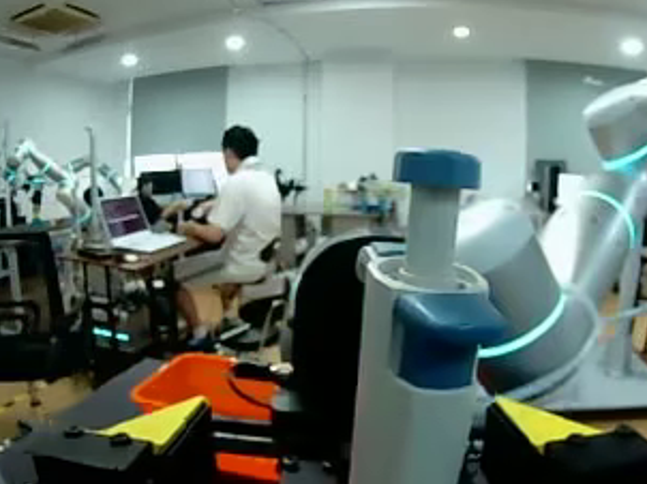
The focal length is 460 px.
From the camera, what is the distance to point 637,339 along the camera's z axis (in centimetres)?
274.0

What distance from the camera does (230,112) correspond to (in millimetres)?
5679

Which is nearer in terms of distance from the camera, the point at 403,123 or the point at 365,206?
the point at 365,206

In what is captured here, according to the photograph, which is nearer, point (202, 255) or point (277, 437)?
point (277, 437)

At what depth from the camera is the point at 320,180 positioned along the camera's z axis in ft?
17.476

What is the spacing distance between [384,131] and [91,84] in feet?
13.124

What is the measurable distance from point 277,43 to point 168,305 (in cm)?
322.9

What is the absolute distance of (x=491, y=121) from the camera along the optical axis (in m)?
4.930

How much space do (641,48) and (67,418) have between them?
5.203 meters

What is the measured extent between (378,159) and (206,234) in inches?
121.46

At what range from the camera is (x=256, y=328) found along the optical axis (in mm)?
2018

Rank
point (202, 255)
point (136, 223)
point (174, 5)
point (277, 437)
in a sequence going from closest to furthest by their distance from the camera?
point (277, 437) < point (136, 223) < point (202, 255) < point (174, 5)

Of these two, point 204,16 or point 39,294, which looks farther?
point 204,16

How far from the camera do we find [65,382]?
2.148 m

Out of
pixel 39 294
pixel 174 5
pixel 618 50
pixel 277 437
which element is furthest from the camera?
pixel 618 50

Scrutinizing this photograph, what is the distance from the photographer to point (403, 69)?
508.3cm

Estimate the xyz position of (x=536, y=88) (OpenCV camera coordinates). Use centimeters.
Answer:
(251.0, -181.8, 475.4)

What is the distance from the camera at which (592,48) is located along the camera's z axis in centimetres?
387.0

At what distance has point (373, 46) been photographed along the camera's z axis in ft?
15.366

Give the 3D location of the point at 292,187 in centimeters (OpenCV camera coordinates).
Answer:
(-33.8, -59.1, 491.8)

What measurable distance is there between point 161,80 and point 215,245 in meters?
4.427

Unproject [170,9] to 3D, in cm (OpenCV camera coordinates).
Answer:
(-141.9, -210.6, 359.6)

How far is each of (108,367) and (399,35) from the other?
396.2cm
